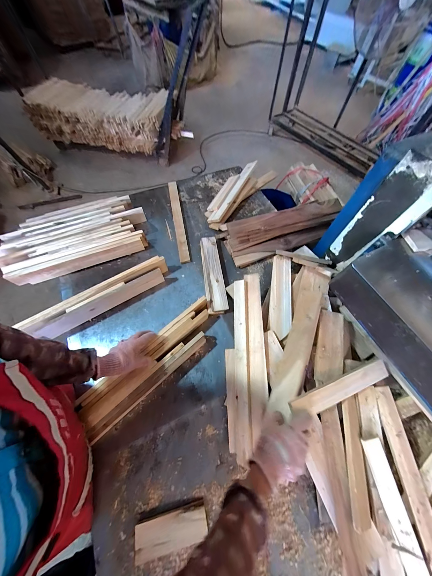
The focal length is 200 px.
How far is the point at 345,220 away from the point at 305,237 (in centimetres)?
18.4

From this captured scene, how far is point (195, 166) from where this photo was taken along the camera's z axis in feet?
6.969

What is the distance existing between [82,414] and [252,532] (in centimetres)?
46.7

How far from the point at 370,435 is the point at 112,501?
2.182ft

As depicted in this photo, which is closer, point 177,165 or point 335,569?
point 335,569

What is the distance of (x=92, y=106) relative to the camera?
1855 mm

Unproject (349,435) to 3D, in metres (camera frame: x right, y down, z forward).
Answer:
(0.333, 0.366, 0.476)

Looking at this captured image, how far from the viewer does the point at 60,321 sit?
0.636 m

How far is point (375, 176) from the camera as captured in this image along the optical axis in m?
0.531

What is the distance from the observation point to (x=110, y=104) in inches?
73.63

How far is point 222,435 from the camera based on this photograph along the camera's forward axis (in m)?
0.550

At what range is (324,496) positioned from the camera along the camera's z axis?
0.443m

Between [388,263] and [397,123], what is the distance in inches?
91.02

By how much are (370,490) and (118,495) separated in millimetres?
617

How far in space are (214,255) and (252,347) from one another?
0.400 metres

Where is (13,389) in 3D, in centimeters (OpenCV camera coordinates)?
(-23.4, 11.7, 22.9)

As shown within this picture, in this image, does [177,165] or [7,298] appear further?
[177,165]

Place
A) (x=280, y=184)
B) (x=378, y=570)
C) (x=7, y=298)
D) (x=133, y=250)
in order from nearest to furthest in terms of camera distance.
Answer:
(x=378, y=570)
(x=133, y=250)
(x=280, y=184)
(x=7, y=298)

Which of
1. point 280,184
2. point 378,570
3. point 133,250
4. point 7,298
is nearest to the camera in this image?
point 378,570

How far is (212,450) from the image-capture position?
0.537 metres

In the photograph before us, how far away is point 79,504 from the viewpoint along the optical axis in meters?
0.406

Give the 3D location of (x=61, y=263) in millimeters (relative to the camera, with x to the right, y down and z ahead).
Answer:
(-574, -92, 739)
